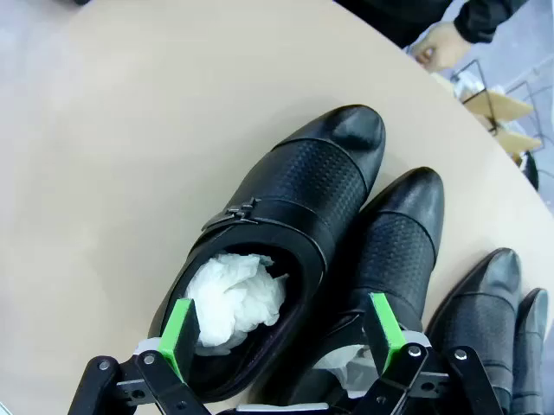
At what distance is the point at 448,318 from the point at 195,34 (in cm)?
37.9

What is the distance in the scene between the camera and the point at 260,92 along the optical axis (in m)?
0.280

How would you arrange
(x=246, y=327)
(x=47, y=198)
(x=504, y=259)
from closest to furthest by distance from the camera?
1. (x=246, y=327)
2. (x=47, y=198)
3. (x=504, y=259)

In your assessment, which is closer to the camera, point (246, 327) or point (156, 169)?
point (246, 327)

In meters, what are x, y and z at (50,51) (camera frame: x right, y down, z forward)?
(-0.253, -0.182, 0.252)

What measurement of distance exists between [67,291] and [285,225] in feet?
0.666

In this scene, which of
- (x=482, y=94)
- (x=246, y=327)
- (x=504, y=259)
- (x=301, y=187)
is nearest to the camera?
(x=246, y=327)

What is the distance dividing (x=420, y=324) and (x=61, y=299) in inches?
11.39

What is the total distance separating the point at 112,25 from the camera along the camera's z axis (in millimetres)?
267

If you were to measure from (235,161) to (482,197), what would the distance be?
276 millimetres

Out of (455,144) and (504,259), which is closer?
(504,259)

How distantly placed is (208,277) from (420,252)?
16.1 cm

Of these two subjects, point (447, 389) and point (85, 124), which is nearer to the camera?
point (447, 389)

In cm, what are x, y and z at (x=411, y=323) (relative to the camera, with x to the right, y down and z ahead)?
(8.5, 7.0, 17.9)

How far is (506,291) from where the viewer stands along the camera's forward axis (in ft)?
0.849

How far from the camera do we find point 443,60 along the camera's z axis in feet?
1.362

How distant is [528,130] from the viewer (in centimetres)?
127.9

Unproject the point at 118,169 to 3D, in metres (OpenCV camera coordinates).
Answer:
(-0.138, -0.038, 0.249)

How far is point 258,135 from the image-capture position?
10.77 inches

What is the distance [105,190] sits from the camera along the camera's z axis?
0.245 meters

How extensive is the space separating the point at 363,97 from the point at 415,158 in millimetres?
83

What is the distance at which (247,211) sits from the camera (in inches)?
7.21

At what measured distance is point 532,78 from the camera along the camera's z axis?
128.1 centimetres
